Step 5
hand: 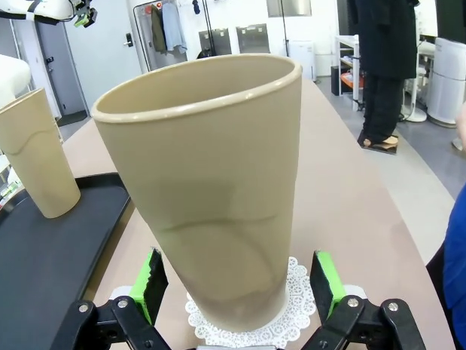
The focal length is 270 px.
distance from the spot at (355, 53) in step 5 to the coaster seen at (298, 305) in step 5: 2.71m.
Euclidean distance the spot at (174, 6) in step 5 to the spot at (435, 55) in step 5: 3.19m.
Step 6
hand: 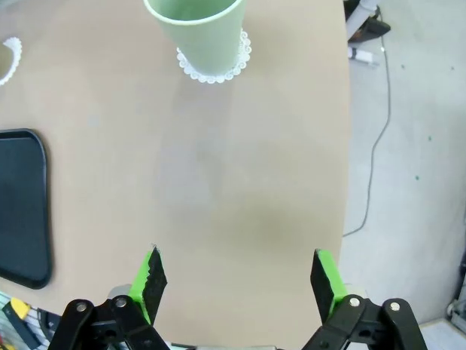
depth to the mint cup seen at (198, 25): 0.19m.
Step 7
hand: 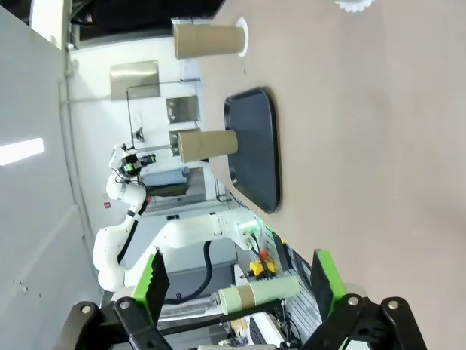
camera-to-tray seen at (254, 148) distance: 0.63m.
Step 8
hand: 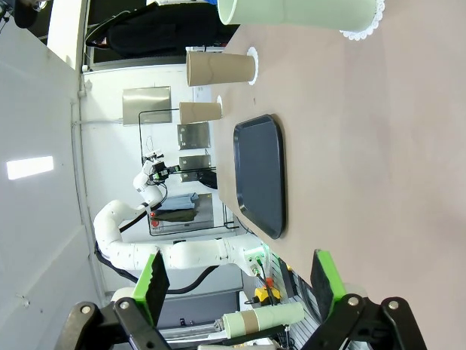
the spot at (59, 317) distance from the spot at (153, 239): 2.14m.
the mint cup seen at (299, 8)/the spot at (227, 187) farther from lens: The spot at (227, 187).
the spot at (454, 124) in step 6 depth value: 1.08m.
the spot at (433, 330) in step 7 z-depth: 0.19m.
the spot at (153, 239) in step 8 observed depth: 4.33m.
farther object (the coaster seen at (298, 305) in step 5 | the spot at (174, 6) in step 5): The spot at (174, 6) in step 5.
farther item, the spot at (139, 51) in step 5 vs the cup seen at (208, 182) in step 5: The spot at (139, 51) in step 5.
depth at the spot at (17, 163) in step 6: 0.35m.
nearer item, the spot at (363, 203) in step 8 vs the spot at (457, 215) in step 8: The spot at (457, 215) in step 8.
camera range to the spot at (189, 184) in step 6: 0.35m.
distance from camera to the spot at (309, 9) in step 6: 0.34m.
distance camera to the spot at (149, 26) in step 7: 2.34m.
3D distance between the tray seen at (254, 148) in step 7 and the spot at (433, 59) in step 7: 0.47m.
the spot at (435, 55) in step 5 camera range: 1.93m.
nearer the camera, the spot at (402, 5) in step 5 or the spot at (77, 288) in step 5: The spot at (77, 288) in step 5.
